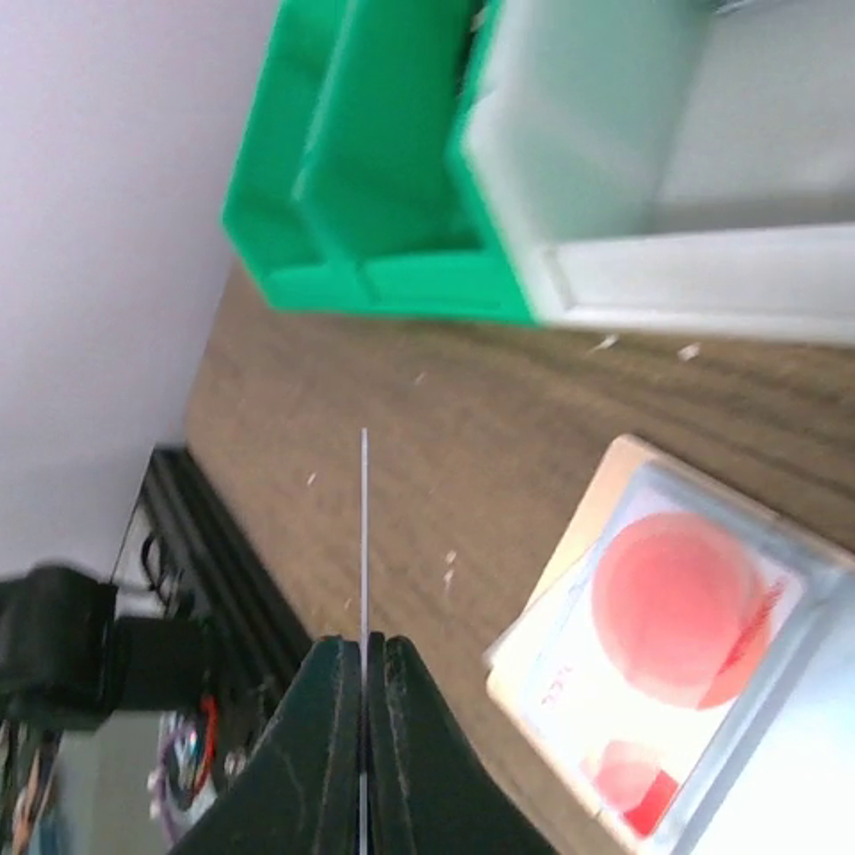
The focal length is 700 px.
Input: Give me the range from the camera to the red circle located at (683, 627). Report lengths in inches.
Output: Maybe 7.6 in.
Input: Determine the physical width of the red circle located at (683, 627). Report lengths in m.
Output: I'd say 0.055 m.
